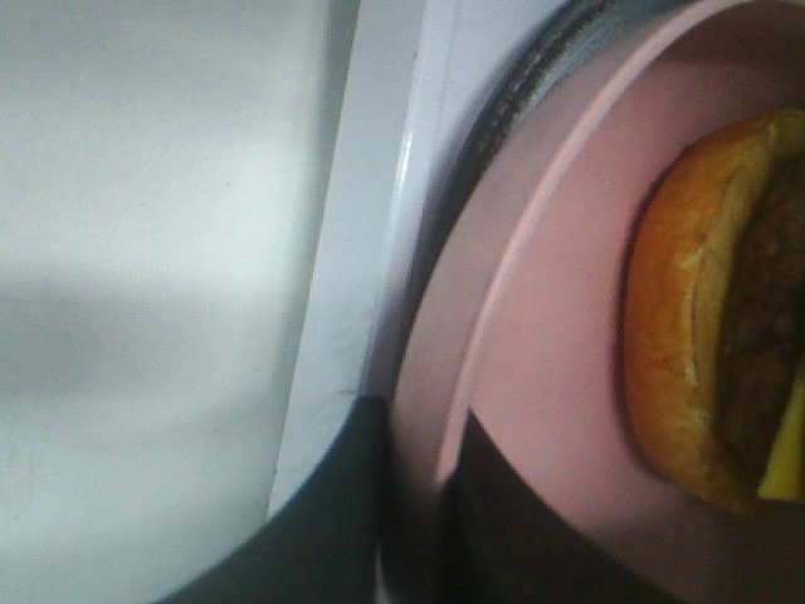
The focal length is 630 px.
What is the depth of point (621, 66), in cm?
9.4
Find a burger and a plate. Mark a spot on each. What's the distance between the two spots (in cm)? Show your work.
Burger: at (705, 340), depth ≈ 14.1 cm
Plate: at (541, 315), depth ≈ 14.2 cm
Gap across the image ≈ 3.6 cm
Depth gap = 14.2 - 14.1 = 0.1 cm
Total distance = √(gap across the image² + depth gap²) = √(3.6² + 0.1²) = 3.6 cm
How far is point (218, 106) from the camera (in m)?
0.150
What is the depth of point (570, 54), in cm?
14.1
